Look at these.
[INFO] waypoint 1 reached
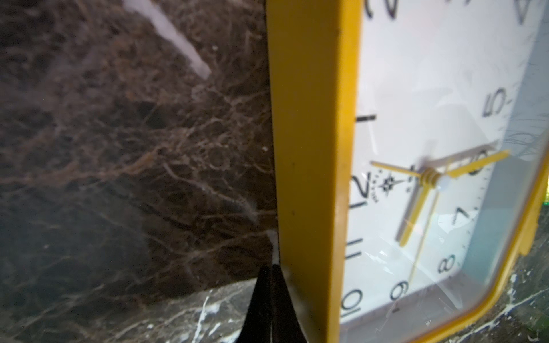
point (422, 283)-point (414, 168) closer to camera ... point (414, 168)
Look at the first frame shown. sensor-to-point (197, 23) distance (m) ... 0.062
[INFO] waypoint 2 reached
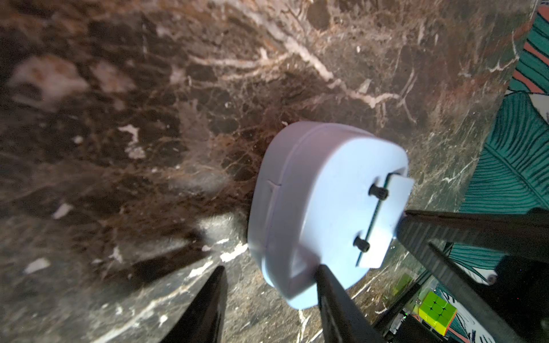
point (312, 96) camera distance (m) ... 0.113
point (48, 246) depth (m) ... 0.067
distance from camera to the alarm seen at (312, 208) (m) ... 0.078
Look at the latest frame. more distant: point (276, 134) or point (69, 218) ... point (276, 134)
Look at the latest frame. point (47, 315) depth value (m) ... 0.073
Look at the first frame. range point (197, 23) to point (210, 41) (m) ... 0.006
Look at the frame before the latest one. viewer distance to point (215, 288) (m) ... 0.095
